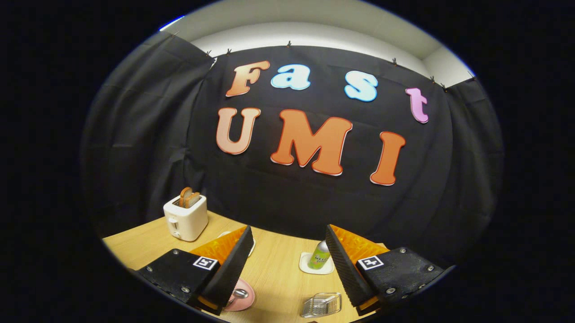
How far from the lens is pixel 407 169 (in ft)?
1.96

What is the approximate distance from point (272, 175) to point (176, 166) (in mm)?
682

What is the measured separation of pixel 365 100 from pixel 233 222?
100.6 cm

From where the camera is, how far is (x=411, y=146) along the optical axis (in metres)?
0.58

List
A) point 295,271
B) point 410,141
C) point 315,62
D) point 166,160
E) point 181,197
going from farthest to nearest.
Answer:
point 166,160
point 315,62
point 410,141
point 181,197
point 295,271

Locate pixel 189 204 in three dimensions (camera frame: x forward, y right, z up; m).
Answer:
(0.440, -0.382, -0.159)

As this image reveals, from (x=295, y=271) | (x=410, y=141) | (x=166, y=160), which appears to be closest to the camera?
(x=295, y=271)

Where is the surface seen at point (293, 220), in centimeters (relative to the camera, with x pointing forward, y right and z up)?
(76.0, 1.3, -33.8)

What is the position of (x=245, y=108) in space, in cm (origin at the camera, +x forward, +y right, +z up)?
(75.6, -26.2, 39.0)

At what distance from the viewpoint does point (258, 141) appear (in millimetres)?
757

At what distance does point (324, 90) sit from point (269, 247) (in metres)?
0.90

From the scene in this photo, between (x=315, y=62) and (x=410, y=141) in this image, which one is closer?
(x=410, y=141)

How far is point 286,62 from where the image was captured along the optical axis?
682 mm

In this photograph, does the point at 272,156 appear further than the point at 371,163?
Yes

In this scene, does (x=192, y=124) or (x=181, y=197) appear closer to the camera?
(x=181, y=197)

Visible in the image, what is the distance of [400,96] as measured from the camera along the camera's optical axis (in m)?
0.56

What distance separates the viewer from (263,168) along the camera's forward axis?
0.77m

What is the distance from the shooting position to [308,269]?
0.41 metres

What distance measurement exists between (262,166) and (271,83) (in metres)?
0.55

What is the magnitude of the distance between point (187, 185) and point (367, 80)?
1.37m

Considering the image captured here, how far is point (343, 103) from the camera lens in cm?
64.3

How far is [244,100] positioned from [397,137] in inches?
34.47

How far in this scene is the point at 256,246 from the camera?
52.9 centimetres
